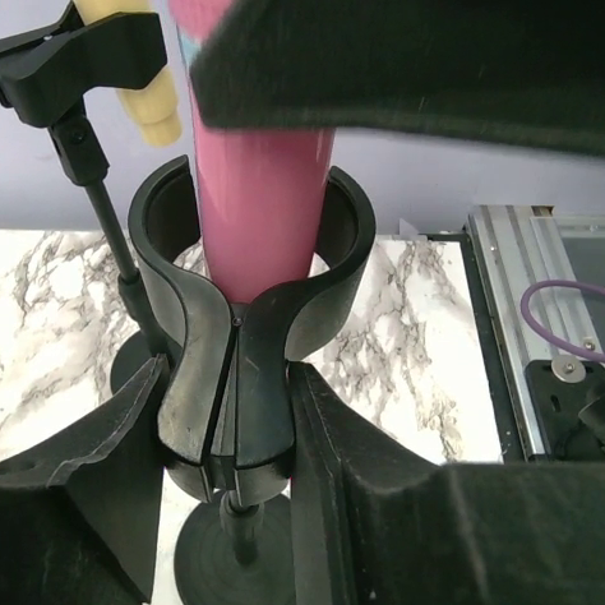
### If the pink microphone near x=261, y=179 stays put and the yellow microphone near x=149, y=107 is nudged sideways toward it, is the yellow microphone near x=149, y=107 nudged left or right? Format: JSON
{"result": "right"}

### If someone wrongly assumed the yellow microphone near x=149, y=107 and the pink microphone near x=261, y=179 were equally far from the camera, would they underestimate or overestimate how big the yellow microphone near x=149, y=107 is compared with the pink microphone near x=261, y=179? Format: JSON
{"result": "underestimate"}

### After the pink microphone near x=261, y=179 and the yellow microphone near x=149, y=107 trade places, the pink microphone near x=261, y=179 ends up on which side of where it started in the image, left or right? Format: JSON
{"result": "left"}

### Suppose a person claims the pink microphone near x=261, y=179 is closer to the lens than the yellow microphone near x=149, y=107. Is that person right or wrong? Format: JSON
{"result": "right"}

